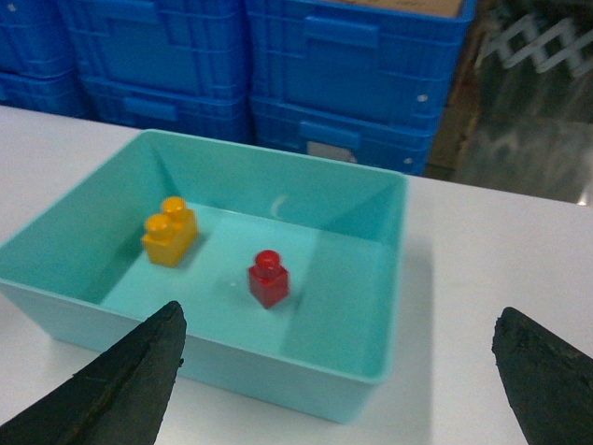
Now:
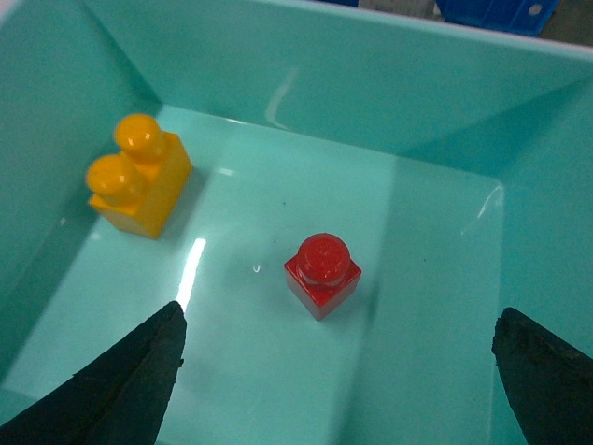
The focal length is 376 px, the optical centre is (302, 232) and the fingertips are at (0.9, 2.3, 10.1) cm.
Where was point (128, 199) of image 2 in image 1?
[164, 237]
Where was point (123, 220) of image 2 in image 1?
[157, 252]
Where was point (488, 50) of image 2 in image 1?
[357, 171]
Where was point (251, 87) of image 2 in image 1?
[237, 191]
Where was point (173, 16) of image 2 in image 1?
[199, 153]
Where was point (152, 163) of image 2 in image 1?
[179, 222]
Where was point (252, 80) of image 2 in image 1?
[237, 186]
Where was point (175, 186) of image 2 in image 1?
[188, 239]
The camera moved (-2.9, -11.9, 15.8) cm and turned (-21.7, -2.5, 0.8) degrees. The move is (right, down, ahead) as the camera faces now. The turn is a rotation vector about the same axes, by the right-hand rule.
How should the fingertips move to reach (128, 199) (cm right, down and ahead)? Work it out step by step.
In image 1: (164, 237)
Lens distortion: small
Without the rotation = (164, 237) rotated by (21.7, 2.5, -0.8) degrees = (173, 91)
Parallax in y = 91 - 199 = -108 px
Pixels from centre = 91 - 232 = -141 px
Depth = (focal length * move down - pixels from centre * move ahead) / parallax = (376 * (-11.9) - (-141) * 15.8) / (-108) = (-4474.4 - (-2227.8)) / (-108) = -2246.6 / (-108) = 20.8 cm
Right of the camera = (x - centre x) * depth / focal length = (128 - 302) * 20.8 / 376 = -9.6 cm
Down from the camera = (y - centre y) * depth / focal length = (199 - 232) * 20.8 / 376 = -1.8 cm
Offset = (right, down, depth) - fingertips = (-9.6, -1.8, 20.8) - (0.9, 2.3, 10.1) = (-10.5, -4.1, 10.7) cm
Between the fingers? no
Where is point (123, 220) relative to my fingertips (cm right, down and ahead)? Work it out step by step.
In image 1: (157, 252)
Lens distortion: small
Without the rotation = (157, 252) rotated by (21.7, 2.5, -0.8) degrees = (168, 108)
Parallax in y = 108 - 220 = -112 px
Pixels from centre = 108 - 232 = -124 px
Depth = (focal length * move down - pixels from centre * move ahead) / parallax = (376 * (-11.9) - (-124) * 15.8) / (-112) = (-4474.4 - (-1959.2)) / (-112) = -2515.2 / (-112) = 22.5 cm
Right of the camera = (x - centre x) * depth / focal length = (123 - 302) * 22.5 / 376 = -10.7 cm
Down from the camera = (y - centre y) * depth / focal length = (220 - 232) * 22.5 / 376 = -0.7 cm
Offset = (right, down, depth) - fingertips = (-10.7, -0.7, 22.5) - (0.9, 2.3, 10.1) = (-11.6, -3.0, 12.4) cm
Between the fingers? no
